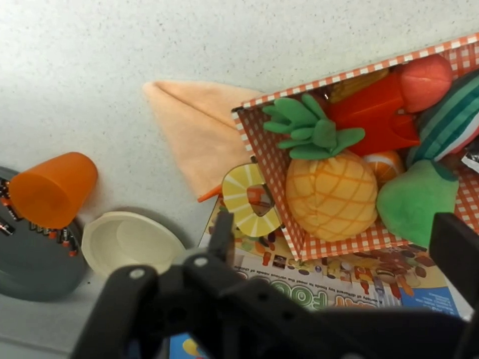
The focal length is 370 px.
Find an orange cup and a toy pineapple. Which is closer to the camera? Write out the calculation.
Orange cup: pixel (50, 188), depth ≈ 41.8 cm
Toy pineapple: pixel (331, 185), depth ≈ 32.4 cm
Comparison: 32.4 < 41.8
Answer: toy pineapple
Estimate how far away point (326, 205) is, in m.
0.330
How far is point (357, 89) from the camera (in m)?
0.335
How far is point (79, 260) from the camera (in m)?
0.562
